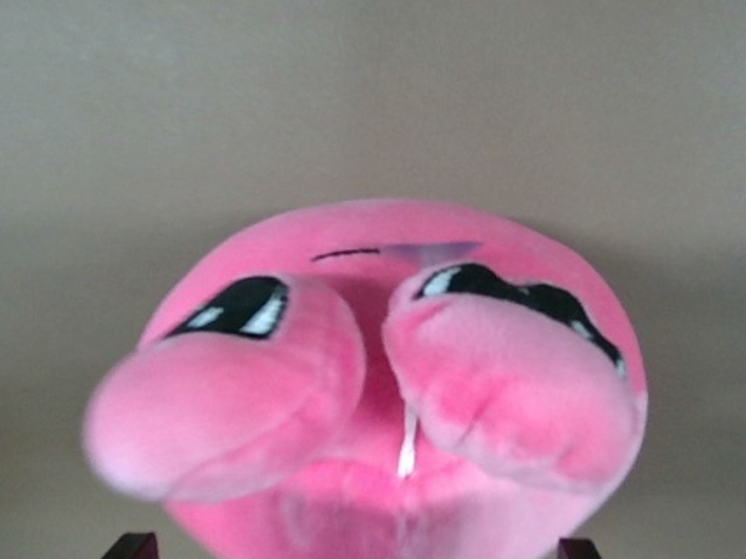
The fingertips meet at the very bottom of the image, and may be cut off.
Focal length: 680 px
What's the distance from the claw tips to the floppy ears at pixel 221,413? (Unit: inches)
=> approx 2.7 in
